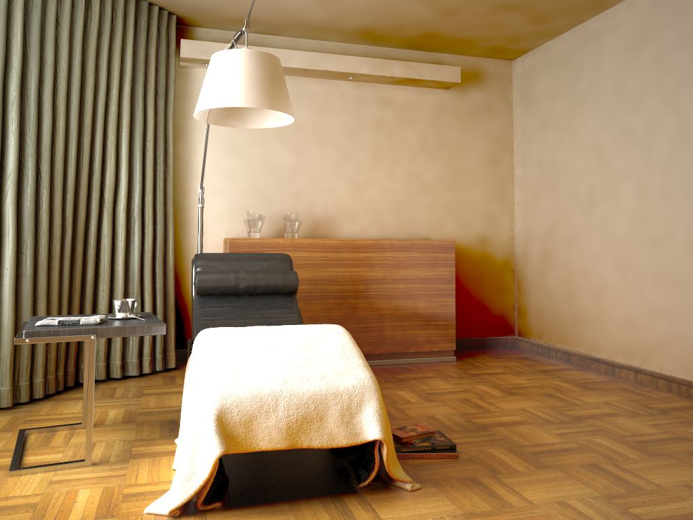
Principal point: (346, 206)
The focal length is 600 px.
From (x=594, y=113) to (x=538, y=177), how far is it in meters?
0.78

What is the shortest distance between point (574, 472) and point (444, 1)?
294cm

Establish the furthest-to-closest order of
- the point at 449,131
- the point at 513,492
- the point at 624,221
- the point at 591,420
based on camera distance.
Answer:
the point at 449,131 → the point at 624,221 → the point at 591,420 → the point at 513,492

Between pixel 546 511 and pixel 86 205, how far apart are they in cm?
298

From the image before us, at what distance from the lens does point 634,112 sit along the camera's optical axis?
3.84 metres

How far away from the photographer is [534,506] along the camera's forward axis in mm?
1938

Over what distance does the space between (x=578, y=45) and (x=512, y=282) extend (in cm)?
198

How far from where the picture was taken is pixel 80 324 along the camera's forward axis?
2378mm

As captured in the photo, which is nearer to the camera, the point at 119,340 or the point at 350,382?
the point at 350,382

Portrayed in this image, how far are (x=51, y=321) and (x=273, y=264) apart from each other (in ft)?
4.44

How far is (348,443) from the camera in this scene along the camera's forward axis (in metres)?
1.97

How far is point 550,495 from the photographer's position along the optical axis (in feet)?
6.65

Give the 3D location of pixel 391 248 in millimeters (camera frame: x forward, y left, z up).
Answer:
(4332, -326, -304)

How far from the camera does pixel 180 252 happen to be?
4343mm

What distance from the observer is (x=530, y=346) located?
4868mm

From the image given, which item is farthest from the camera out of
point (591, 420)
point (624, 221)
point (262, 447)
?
point (624, 221)

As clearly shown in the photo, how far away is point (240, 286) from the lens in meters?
3.26

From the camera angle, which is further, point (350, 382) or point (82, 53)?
point (82, 53)

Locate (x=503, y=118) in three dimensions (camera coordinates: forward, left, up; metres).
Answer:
(5.17, -1.35, 0.76)

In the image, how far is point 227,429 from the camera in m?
1.89

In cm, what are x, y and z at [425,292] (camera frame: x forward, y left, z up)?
(439, -58, -64)

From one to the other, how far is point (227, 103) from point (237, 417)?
1.25 meters

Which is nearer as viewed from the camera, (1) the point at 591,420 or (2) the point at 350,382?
(2) the point at 350,382
